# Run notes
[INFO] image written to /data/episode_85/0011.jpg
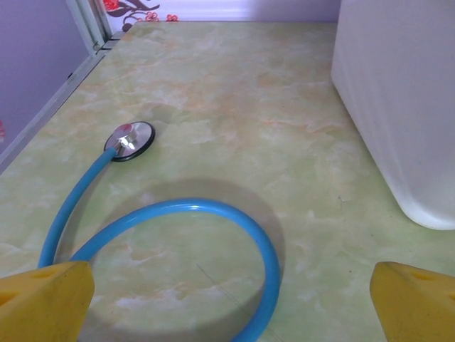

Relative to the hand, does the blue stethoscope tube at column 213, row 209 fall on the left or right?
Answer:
left
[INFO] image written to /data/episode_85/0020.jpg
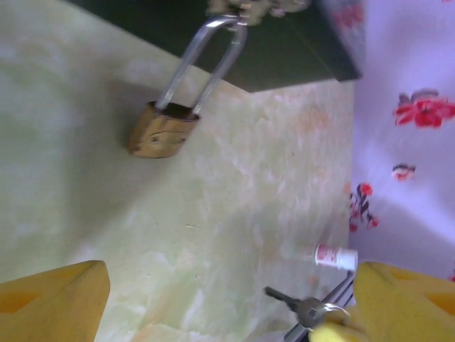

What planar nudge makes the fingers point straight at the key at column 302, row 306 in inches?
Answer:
1.5 inches right, 2.5 inches down
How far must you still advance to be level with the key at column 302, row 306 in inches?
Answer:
1.0 inches
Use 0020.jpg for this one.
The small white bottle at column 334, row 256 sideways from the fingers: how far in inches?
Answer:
5.5 inches right
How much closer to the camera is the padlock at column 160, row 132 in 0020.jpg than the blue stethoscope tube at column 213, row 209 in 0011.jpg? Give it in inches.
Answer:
2.5 inches
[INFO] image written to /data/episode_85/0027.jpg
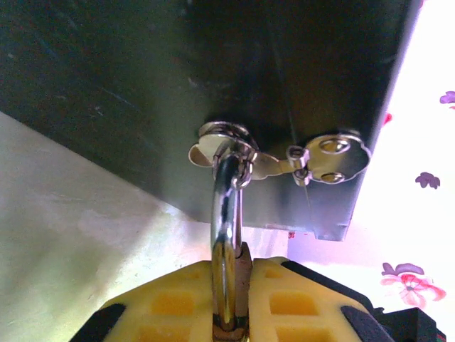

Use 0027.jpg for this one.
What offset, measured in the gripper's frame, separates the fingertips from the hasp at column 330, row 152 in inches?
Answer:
1.0 inches right, 1.7 inches up, 0.2 inches back
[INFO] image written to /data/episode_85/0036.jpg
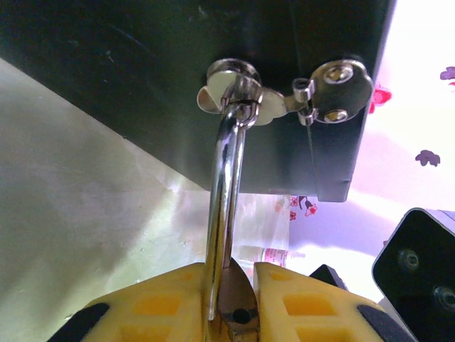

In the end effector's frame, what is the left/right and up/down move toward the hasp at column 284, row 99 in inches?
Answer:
0.5 inches right, 2.1 inches up
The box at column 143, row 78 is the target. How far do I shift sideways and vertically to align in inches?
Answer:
0.9 inches left, 2.3 inches up
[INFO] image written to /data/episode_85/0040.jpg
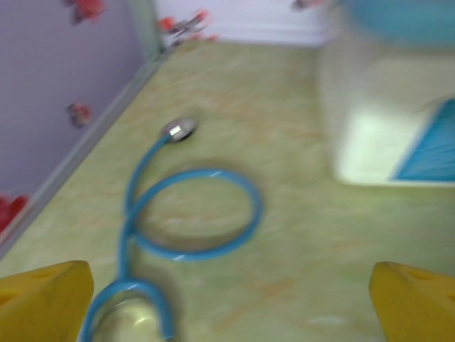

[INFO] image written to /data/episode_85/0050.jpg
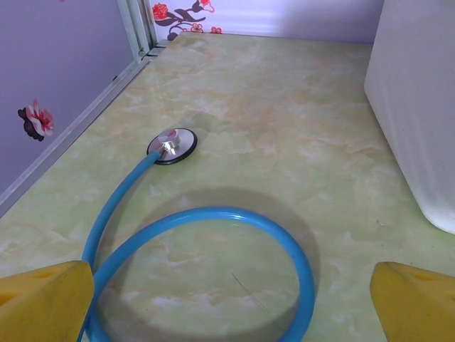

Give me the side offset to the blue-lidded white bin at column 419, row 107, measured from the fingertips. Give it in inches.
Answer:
5.1 inches right
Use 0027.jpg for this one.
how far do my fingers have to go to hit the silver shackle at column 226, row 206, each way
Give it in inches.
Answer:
0.0 inches left, 1.3 inches up, 0.6 inches back
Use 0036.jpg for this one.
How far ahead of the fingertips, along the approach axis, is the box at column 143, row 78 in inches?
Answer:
0.3 inches
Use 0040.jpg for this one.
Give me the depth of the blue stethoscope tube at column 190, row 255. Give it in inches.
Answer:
9.8 inches
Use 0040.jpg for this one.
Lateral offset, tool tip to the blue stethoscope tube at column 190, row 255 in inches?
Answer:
1.4 inches left
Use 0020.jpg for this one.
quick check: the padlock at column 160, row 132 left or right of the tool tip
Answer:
left
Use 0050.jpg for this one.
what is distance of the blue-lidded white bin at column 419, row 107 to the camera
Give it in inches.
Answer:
7.5 inches
